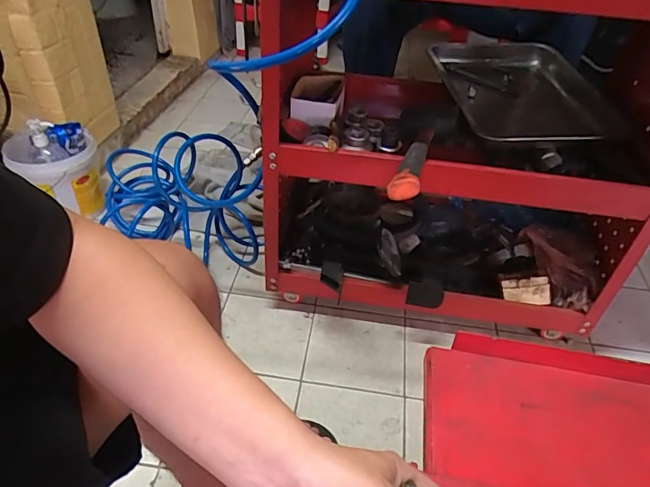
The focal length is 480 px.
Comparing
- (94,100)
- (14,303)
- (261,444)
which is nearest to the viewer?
(261,444)

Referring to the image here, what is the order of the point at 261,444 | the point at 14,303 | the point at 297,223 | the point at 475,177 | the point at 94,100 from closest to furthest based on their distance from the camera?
1. the point at 261,444
2. the point at 14,303
3. the point at 475,177
4. the point at 297,223
5. the point at 94,100

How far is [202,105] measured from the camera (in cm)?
177.6

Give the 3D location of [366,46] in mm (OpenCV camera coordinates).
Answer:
(114, -546, 1333)

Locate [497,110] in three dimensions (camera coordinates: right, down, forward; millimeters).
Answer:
(360, -276, 1001)

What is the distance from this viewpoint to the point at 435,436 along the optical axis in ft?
1.684

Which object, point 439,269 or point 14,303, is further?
point 439,269

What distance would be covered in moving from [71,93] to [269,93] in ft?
2.508

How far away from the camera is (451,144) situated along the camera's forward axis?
915 mm

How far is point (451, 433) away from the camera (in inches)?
20.28

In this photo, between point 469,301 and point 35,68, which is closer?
point 469,301

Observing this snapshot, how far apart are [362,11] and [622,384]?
100.0 cm

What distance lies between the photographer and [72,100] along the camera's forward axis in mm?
1237

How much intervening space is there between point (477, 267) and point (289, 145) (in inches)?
19.46

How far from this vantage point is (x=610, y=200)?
762 mm

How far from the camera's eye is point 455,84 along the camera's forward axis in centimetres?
103.0

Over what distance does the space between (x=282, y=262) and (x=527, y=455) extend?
59.0 cm

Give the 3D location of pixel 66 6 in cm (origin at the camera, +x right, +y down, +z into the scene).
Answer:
(-61.2, -56.2, 113.8)

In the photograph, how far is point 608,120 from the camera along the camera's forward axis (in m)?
0.875

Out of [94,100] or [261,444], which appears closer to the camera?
[261,444]

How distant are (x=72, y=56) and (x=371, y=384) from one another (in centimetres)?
107.5

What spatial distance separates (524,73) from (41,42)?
3.574 feet

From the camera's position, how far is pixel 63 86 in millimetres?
1216
